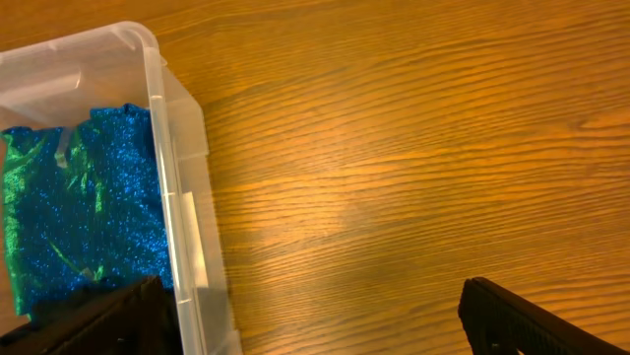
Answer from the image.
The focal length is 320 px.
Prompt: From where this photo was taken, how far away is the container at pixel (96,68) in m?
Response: 0.30 m

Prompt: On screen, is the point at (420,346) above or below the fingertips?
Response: below

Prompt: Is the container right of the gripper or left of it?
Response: left

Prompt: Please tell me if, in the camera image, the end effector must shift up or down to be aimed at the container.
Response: up

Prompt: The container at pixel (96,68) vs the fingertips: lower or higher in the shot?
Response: higher

